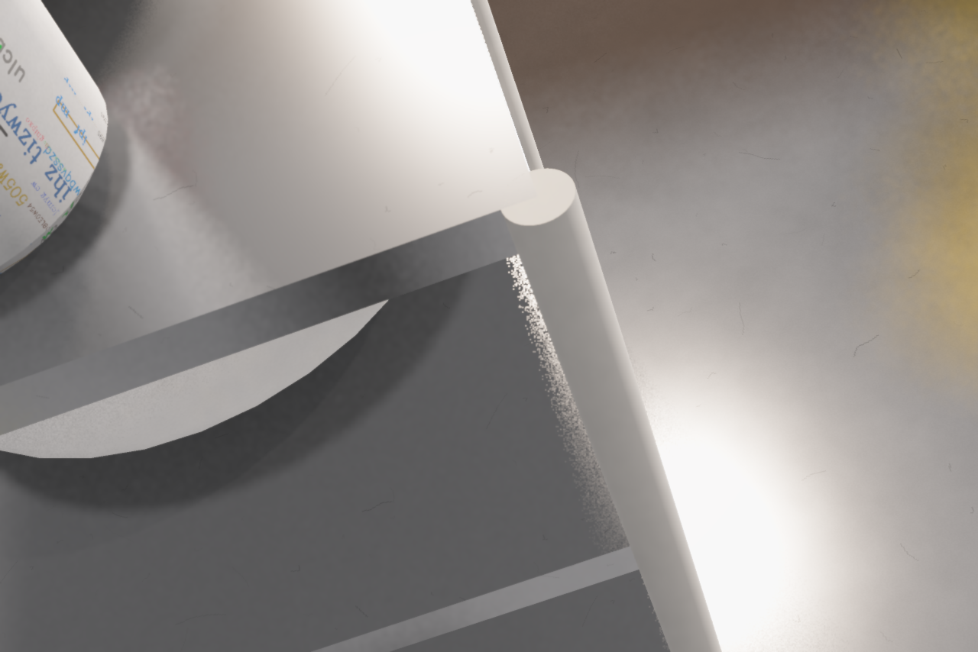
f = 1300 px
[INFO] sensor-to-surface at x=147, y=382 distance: 0.272m.
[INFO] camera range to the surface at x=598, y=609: 0.499m.
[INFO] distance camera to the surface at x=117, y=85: 0.320m.
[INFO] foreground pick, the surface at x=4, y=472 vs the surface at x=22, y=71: The surface at x=22, y=71.
